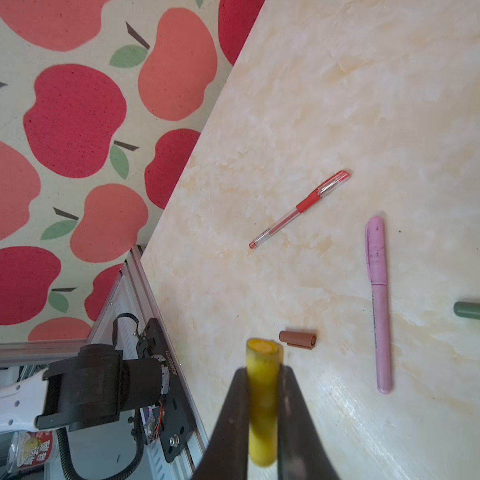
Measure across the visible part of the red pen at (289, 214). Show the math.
Real size ≈ 14.8 cm
Opposite edges: (249, 245), (346, 172)
Size in the image = √((346 − 249)² + (245 − 172)²) = 121 px
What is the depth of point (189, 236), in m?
0.48
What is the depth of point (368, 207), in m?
0.27
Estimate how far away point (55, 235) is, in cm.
53.9
